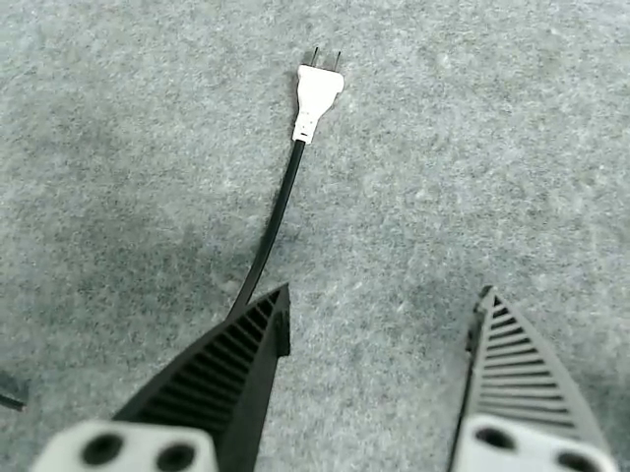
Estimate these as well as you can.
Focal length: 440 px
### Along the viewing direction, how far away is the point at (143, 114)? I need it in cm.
Around 24.2 centimetres.

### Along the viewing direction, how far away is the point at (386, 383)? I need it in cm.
Around 19.5 centimetres.

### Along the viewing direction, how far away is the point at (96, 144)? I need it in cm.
Around 23.9 centimetres.

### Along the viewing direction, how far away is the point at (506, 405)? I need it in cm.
Around 8.0 centimetres.

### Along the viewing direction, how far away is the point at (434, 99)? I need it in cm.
Around 23.3 centimetres.

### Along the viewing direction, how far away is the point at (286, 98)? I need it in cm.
Around 23.9 centimetres.

